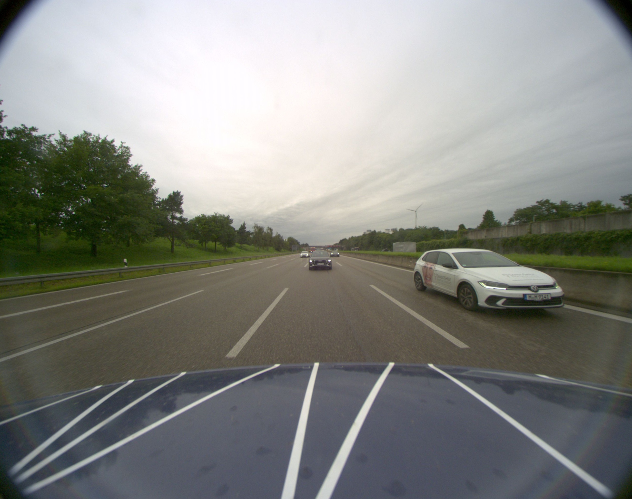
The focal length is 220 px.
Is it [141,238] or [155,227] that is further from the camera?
[155,227]

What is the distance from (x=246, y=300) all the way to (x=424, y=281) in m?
6.13

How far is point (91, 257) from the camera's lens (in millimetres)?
24300

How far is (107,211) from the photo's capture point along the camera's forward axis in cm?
2224

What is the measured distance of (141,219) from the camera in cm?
2422

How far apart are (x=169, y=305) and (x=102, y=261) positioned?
2486 cm

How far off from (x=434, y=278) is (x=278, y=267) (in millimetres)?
16162

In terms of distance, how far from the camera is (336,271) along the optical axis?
1661 cm

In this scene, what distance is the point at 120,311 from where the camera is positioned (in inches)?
263

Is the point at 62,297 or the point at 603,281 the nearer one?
the point at 603,281

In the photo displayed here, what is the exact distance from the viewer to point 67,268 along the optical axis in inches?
765

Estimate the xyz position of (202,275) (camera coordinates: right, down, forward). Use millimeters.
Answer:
(-8458, 1749, 16440)

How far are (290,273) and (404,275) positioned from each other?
9.10 metres

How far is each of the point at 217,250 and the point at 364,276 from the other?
5255cm

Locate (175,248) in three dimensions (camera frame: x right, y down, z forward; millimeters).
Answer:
(-26686, -679, 41862)

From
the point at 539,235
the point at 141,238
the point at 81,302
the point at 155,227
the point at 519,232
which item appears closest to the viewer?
the point at 81,302

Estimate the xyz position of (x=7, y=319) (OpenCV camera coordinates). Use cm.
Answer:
(-864, 189, 620)

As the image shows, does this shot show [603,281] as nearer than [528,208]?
Yes

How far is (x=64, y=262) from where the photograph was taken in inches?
816

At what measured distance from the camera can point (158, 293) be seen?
31.0ft

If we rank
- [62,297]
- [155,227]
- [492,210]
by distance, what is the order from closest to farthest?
[62,297] < [155,227] < [492,210]

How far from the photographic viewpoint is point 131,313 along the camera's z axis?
6.53 m

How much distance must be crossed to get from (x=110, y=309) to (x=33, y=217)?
15755mm
